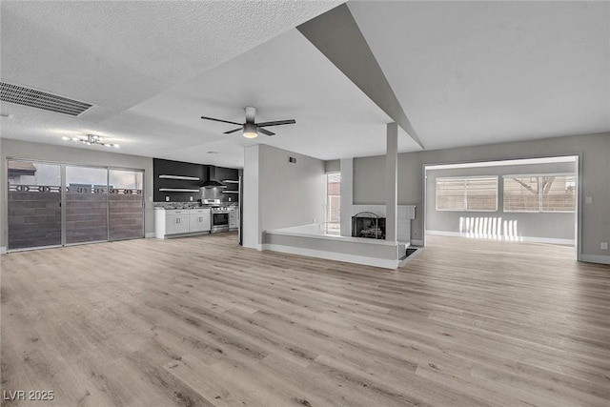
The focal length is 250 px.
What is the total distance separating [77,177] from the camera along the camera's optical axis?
6.53 m

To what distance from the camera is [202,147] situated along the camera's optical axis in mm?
6277

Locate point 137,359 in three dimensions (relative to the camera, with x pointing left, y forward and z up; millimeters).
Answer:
(1167, 1770, -1090)

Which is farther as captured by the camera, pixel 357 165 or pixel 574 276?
pixel 357 165

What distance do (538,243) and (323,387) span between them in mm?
8306

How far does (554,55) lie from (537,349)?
2.80 m

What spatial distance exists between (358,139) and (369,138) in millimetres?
224

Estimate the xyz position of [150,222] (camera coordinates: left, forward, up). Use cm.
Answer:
(482, 789, -59)

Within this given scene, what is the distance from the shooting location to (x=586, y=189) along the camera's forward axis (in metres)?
4.99

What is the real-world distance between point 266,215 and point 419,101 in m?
3.93

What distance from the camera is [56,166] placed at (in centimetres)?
619

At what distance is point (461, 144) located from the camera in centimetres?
607

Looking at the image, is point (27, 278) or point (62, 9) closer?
point (62, 9)

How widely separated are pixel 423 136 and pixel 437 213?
427 centimetres

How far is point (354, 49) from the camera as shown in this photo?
8.39 feet

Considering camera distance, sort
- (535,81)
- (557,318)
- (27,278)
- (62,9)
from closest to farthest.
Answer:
1. (62,9)
2. (557,318)
3. (535,81)
4. (27,278)

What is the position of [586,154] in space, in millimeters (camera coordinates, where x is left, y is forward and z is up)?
(-5598, 5043, 966)

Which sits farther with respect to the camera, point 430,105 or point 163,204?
point 163,204

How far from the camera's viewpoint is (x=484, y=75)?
2996 millimetres

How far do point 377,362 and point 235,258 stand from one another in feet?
12.2

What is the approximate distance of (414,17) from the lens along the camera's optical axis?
2.23m

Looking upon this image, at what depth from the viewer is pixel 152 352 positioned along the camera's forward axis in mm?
1867

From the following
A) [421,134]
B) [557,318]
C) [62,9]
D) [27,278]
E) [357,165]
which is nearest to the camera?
[62,9]
